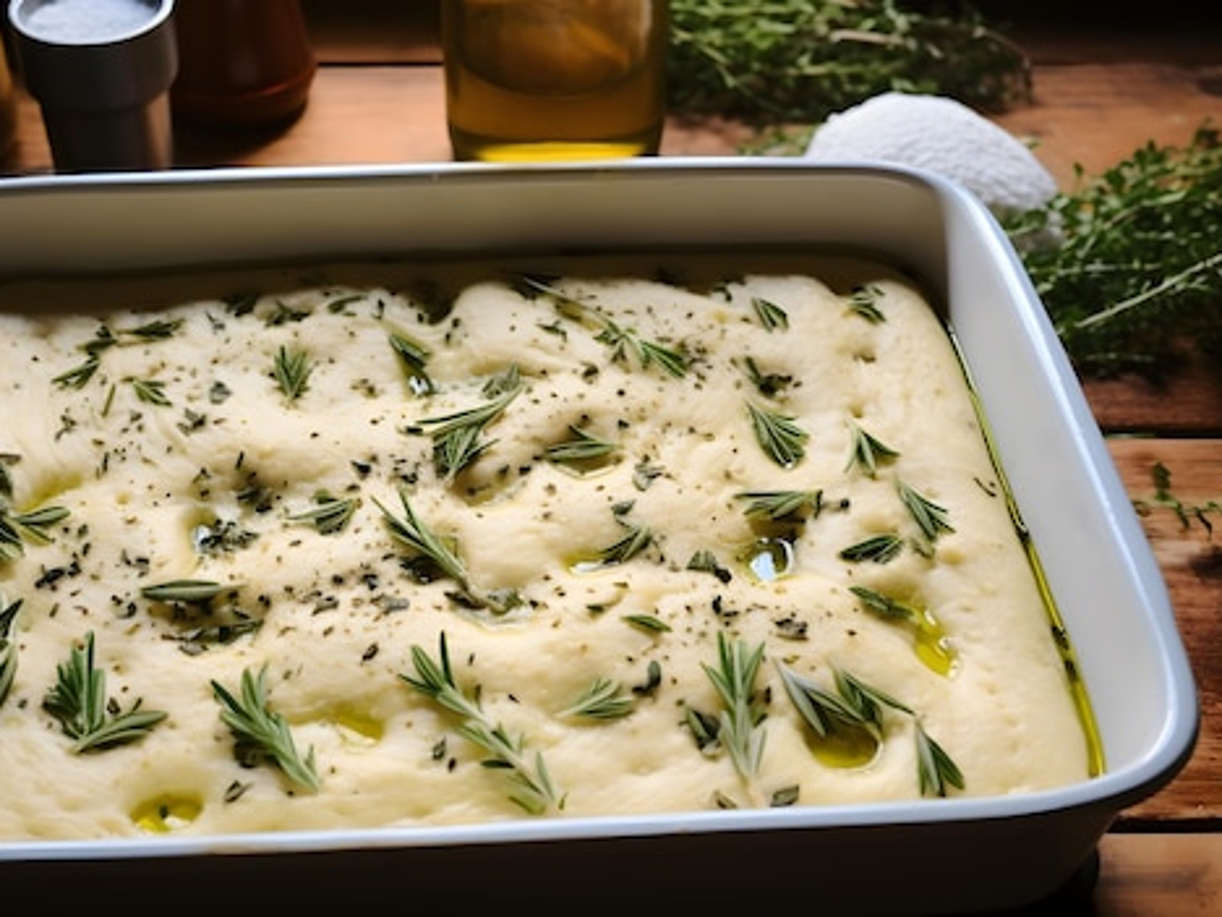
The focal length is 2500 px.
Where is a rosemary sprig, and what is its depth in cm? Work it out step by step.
Location: (870, 722)
Edge pixels: (776, 667), (964, 779)
Span in the image = √((964 − 776)² + (779 − 667)²) = 219 px
True span ≈ 5.0 cm
Depth = focal length × true span ÷ span in the image = 2500 × 5.0 ÷ 219 = 57.1 cm
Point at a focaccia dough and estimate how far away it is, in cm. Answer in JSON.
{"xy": [515, 529], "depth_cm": 61.2}
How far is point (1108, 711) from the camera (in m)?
0.57
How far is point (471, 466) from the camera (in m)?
0.63
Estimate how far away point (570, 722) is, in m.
0.57
